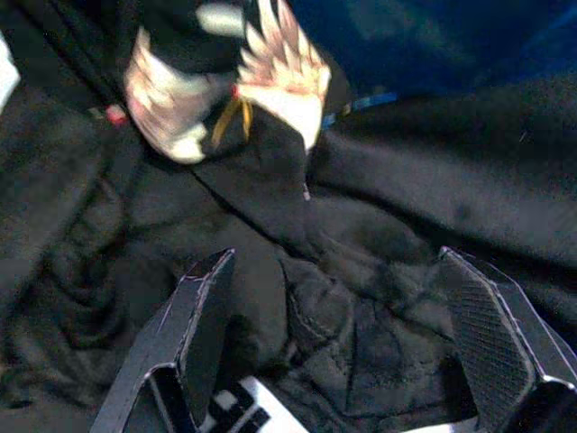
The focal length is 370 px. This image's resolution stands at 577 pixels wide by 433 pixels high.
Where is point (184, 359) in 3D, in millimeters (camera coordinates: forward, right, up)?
(69, -20, -27)

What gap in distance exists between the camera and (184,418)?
6.9 centimetres

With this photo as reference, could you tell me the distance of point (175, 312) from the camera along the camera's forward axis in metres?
0.079

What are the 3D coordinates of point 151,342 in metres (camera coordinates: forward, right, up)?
(0.073, -0.028, -0.025)

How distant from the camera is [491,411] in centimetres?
8.0

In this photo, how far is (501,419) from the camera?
2.84 inches

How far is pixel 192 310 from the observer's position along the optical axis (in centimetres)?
7.8

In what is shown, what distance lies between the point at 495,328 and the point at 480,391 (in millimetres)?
16

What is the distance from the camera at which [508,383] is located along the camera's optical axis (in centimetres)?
7.6

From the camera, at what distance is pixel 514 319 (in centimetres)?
7.6

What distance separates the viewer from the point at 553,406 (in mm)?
70

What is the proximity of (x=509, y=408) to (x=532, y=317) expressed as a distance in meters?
0.020

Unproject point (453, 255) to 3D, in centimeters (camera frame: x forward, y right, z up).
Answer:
(10.3, 4.6, -1.1)

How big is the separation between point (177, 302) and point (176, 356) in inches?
0.62

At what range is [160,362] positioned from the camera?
68mm
